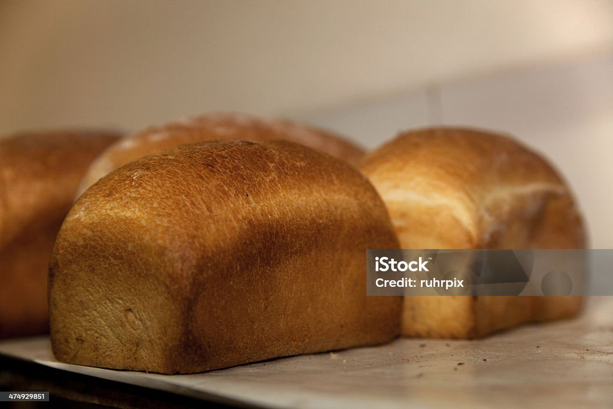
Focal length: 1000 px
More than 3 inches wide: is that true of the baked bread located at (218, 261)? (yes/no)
yes

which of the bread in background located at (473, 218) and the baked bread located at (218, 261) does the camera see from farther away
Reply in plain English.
The more distant is the bread in background.

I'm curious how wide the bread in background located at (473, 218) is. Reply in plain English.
About 4.8 inches, judging by the image.

